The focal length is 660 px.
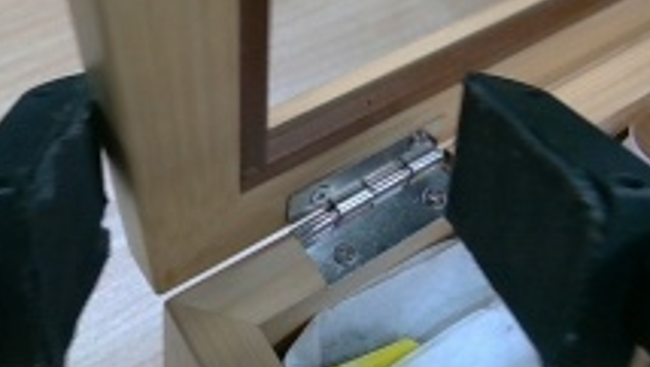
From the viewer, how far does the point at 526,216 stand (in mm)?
83

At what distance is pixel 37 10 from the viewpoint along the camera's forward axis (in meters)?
0.23

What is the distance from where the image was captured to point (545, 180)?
0.257 ft

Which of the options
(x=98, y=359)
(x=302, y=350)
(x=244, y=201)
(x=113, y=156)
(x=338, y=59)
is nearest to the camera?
(x=113, y=156)

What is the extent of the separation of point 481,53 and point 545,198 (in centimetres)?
6.2

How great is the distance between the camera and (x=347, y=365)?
0.14 metres

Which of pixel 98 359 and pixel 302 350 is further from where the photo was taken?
pixel 98 359

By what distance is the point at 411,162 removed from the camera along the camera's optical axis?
0.452ft

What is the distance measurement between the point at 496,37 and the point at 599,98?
0.04m

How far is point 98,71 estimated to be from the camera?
77 millimetres

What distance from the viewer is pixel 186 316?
4.50 inches

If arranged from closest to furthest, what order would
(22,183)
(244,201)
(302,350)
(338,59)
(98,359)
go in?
(22,183), (244,201), (302,350), (98,359), (338,59)

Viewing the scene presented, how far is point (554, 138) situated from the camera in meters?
0.08

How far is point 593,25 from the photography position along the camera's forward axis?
0.515 feet

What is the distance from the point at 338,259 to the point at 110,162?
4.9cm

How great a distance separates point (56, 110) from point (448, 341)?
98 millimetres

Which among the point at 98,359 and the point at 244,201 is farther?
the point at 98,359

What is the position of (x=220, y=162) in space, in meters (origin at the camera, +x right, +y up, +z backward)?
(-0.017, 0.003, -0.104)

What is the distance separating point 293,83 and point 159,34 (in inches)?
6.51

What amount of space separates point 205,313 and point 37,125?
0.05 meters

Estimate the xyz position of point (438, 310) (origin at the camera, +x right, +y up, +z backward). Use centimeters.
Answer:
(2.4, -2.8, -15.0)

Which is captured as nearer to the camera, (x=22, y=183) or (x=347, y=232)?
(x=22, y=183)

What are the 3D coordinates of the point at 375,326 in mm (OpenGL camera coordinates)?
(10, -30, -146)
